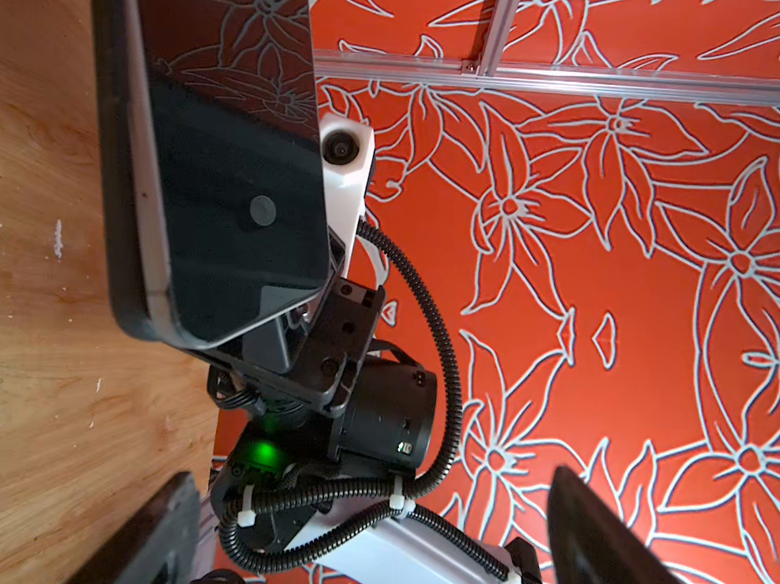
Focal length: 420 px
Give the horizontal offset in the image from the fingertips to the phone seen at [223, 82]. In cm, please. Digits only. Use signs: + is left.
3.5
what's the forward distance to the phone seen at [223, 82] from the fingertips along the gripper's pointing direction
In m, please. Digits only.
0.055
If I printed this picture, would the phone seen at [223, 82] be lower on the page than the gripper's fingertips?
no
